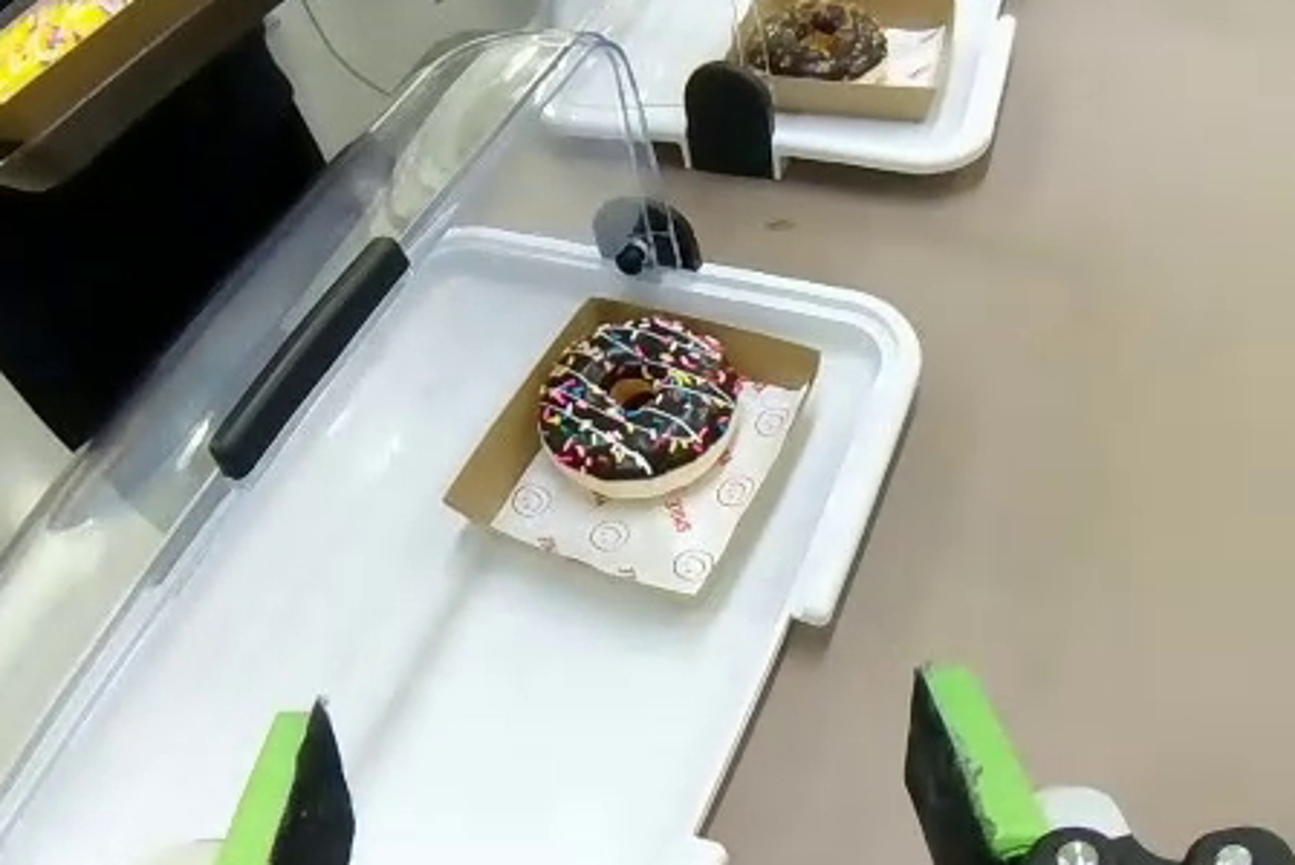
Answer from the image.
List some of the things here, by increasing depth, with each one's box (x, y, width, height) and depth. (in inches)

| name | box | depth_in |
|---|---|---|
| white printed paper | [491, 382, 313, 214] | 17.6 |
| dark chocolate donut | [538, 315, 202, 180] | 18.8 |
| brown cardboard tray | [442, 298, 376, 229] | 19.2 |
| dark chocolate donut | [743, 0, 144, 81] | 26.1 |
| white printed paper | [856, 26, 89, 61] | 26.4 |

